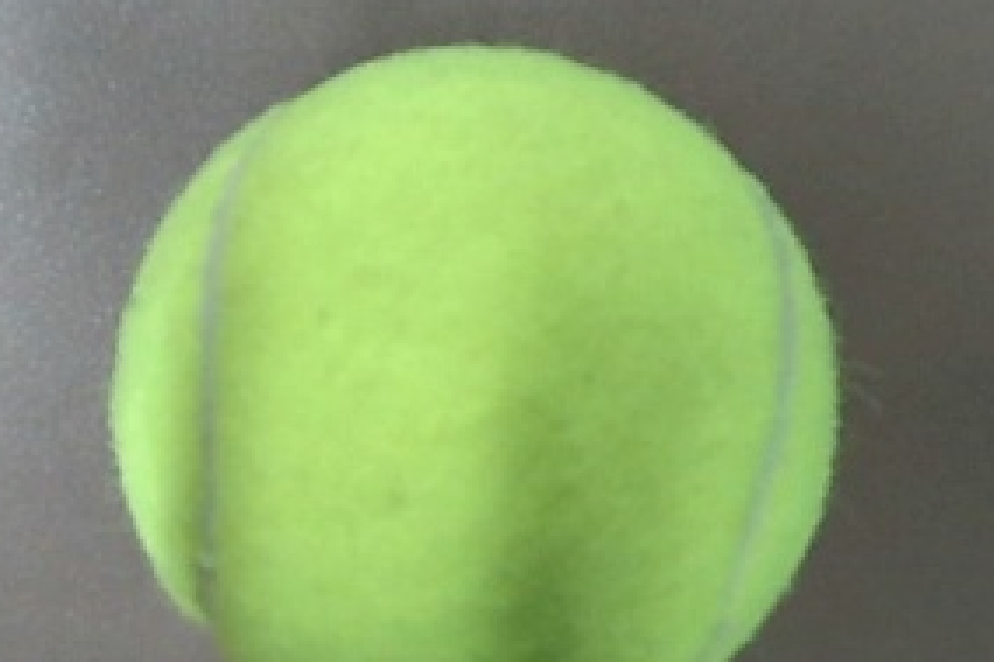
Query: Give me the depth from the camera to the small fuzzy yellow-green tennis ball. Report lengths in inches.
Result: 4.4 in
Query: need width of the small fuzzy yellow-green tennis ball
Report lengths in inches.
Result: 2.5 in
